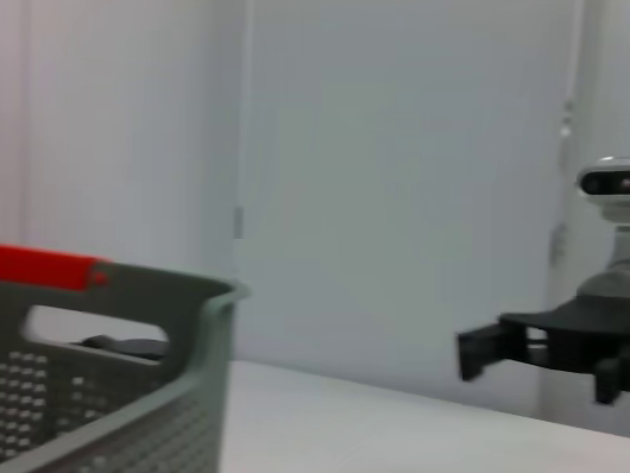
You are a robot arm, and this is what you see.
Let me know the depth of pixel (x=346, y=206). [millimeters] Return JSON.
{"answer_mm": 909}

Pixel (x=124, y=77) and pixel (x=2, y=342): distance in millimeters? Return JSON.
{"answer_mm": 295}

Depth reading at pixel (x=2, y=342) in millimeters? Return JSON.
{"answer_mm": 506}

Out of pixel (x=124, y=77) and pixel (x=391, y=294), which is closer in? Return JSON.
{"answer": "pixel (x=124, y=77)"}

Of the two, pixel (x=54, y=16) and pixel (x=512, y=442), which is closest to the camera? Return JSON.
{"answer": "pixel (x=54, y=16)"}

